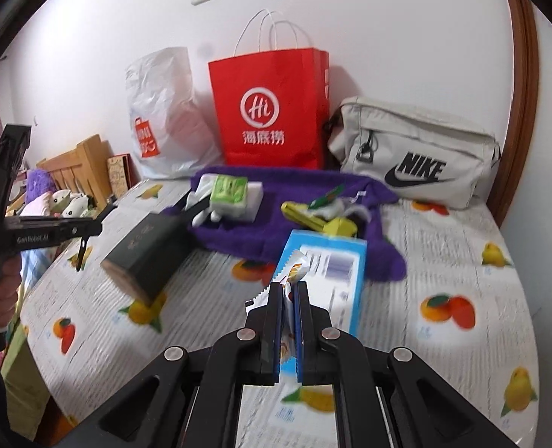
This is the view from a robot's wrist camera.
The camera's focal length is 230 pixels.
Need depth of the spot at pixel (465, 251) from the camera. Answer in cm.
28.2 cm
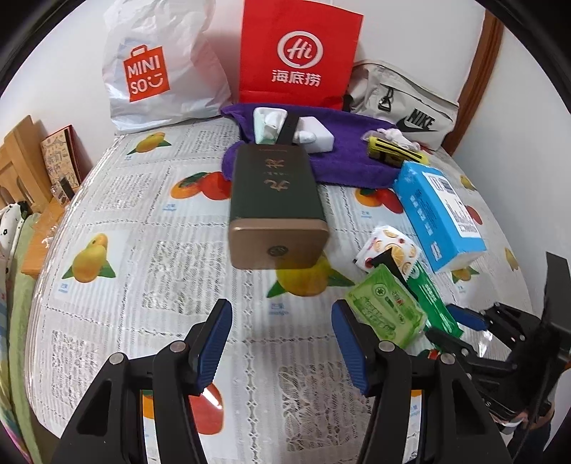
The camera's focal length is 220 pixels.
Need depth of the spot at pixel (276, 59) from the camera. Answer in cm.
30.5 cm
